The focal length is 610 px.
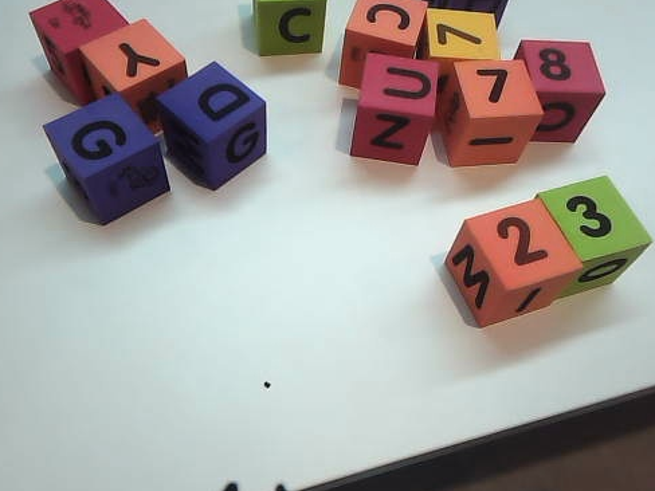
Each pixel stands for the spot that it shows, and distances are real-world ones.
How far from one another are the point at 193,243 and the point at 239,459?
0.461ft

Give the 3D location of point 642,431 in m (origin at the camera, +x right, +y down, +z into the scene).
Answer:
(0.583, 0.345, 1.139)

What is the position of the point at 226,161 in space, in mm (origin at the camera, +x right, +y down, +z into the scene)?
(-67, -55, 403)

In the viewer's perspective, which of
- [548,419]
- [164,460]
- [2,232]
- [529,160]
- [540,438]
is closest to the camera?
[164,460]

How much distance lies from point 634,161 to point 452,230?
0.509ft

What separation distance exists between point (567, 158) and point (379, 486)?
2.515 feet

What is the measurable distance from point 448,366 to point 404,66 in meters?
0.203

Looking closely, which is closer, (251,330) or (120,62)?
(251,330)

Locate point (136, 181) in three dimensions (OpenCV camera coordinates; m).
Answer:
(-0.121, -0.040, 0.385)

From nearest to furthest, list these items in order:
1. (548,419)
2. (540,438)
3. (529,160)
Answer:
1. (548,419)
2. (529,160)
3. (540,438)

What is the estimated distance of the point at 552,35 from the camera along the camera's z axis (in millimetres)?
523

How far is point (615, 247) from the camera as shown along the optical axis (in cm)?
35.4

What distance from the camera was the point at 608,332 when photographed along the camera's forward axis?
1.251 ft

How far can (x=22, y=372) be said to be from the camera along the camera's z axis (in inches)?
13.37

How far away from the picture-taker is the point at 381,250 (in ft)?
1.314

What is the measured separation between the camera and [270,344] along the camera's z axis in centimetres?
36.0

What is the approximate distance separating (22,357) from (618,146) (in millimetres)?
430

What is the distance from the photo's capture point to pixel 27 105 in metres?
0.442

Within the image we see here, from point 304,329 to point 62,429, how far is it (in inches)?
5.67

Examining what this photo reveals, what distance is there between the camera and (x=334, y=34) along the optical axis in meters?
0.505

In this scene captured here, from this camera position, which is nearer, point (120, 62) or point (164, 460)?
point (164, 460)

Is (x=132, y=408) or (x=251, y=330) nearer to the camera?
(x=132, y=408)

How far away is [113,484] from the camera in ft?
1.025
